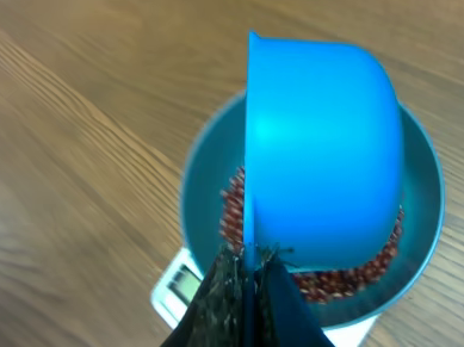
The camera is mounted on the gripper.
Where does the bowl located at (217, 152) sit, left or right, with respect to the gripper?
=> Left.
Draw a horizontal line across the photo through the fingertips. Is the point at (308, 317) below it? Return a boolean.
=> True.
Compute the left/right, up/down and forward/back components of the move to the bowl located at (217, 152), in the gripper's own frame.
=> 32 mm left, 67 mm down, 190 mm forward.
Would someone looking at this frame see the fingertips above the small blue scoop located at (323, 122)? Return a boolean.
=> False.
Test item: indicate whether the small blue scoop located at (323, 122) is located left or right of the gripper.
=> Right.
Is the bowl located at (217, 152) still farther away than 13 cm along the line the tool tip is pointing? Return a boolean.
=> True
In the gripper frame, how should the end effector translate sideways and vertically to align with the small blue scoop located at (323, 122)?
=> 18 mm right, 29 mm up.
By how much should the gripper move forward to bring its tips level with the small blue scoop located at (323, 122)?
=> 26 mm.
